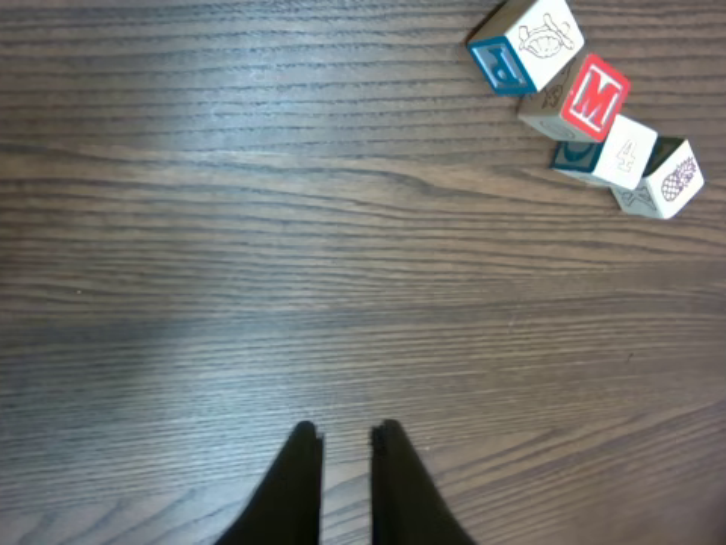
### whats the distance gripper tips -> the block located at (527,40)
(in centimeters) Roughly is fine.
19 centimeters

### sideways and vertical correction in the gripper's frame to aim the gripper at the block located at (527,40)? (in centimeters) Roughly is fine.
8 centimeters to the right, then 7 centimeters up

